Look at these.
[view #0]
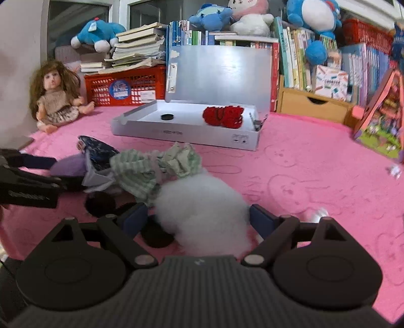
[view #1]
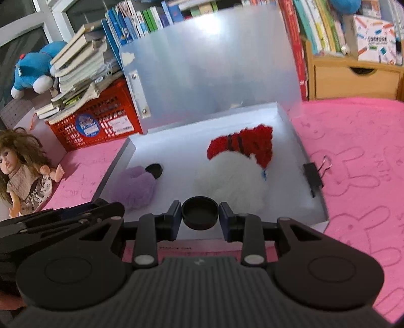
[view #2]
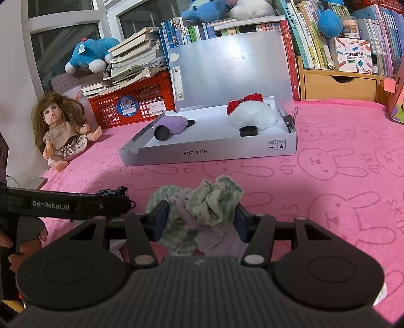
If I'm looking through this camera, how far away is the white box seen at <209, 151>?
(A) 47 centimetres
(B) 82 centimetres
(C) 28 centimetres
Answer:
(C)
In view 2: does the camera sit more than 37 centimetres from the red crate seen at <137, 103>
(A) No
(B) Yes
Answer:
(B)
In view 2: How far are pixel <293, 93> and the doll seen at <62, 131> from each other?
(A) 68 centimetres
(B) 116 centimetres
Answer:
(A)
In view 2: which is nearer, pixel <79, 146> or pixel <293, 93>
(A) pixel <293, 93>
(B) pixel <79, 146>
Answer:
(A)
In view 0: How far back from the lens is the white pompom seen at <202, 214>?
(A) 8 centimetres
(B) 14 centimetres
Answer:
(B)
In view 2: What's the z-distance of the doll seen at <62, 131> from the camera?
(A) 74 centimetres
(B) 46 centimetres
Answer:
(B)
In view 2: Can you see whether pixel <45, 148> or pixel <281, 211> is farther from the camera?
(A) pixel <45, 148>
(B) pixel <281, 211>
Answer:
(A)
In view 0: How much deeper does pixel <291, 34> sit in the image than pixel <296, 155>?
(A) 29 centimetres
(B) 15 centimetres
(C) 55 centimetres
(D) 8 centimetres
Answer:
(B)
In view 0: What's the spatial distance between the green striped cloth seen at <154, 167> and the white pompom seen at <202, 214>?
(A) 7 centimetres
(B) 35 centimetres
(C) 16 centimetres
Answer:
(A)
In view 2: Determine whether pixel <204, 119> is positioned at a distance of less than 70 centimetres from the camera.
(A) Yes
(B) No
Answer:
(A)
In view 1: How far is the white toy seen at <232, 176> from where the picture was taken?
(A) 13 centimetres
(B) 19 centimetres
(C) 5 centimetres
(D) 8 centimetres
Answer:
(B)
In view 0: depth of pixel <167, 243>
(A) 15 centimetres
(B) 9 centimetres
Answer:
(A)
